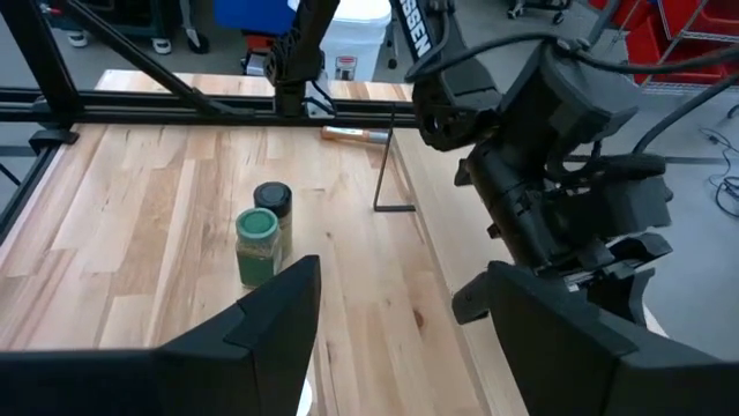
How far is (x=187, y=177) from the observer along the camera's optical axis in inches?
22.93

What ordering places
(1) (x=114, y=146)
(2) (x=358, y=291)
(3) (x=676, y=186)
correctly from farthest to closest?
1. (3) (x=676, y=186)
2. (1) (x=114, y=146)
3. (2) (x=358, y=291)

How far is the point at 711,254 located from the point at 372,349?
220.2 centimetres

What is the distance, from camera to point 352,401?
0.396 metres

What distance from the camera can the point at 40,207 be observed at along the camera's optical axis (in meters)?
0.503

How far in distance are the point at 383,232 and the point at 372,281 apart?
9.0 cm

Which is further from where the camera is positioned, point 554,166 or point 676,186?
point 676,186

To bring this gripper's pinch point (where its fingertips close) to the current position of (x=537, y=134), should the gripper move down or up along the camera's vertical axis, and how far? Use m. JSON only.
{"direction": "up", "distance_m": 0.074}

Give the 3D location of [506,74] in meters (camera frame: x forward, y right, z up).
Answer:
(2.917, 1.060, 1.070)

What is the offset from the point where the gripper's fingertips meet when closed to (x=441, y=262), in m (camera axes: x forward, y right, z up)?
(0.247, 0.057, -0.030)

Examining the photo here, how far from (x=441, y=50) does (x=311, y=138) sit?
411 millimetres

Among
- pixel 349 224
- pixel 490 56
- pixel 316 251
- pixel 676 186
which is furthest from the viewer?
pixel 490 56

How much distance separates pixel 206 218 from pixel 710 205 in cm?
270.9

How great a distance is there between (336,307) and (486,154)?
27.0cm

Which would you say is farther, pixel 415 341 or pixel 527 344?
pixel 415 341

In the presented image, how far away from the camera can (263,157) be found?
64.2 cm

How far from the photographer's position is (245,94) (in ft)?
2.494

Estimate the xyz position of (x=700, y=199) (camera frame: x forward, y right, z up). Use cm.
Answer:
(216.0, 191.9, 7.1)

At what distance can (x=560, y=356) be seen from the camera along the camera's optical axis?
0.073 metres

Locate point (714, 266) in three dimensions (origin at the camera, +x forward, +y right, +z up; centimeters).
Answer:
(178.8, 165.4, -26.4)

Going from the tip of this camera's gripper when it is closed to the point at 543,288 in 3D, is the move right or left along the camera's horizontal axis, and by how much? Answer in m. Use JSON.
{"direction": "right", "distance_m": 0.029}

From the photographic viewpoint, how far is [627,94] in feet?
0.826

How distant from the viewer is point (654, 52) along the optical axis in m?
2.559

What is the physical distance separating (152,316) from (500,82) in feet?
9.395

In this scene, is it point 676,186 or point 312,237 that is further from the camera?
point 676,186

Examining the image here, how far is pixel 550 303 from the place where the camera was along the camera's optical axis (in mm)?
77

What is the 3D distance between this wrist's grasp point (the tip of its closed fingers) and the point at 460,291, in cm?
15.8
